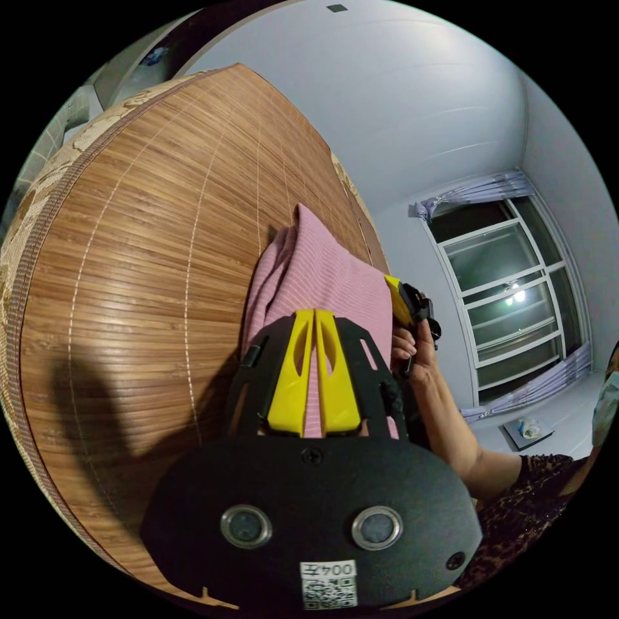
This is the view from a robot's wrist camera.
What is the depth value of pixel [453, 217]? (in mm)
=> 1881 mm
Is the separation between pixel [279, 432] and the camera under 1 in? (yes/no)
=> no
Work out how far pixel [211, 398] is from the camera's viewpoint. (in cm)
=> 9.9 cm
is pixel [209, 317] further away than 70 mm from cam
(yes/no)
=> yes
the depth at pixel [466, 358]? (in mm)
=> 1565 mm
